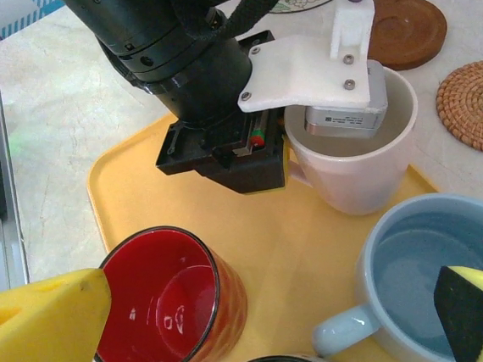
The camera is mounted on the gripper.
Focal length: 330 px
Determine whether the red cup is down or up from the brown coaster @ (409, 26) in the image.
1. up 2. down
2

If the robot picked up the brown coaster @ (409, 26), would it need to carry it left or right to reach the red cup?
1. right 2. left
2

